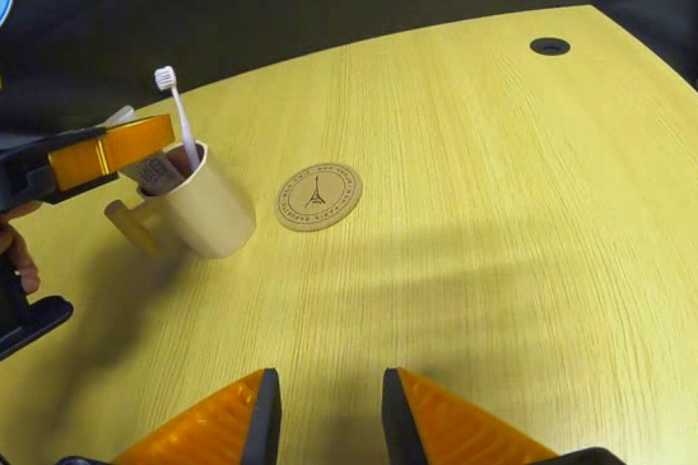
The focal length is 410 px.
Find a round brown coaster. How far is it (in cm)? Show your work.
Location: (319, 196)
Opposite edges: (278, 219), (357, 175)
Size in pixels = √((357 − 278)² + (219 − 175)²) = 90 px
Actual size ≈ 9.1 cm
Depth = focal length × actual size / size in pixels = 410 × 9.1 / 90 = 41.5 cm
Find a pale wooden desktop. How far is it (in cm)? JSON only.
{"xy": [524, 238], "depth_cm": 28.2}
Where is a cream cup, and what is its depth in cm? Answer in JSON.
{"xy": [203, 207], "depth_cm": 36.0}
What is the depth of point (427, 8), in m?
0.551
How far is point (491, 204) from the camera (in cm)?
31.5
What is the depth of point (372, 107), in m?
0.474
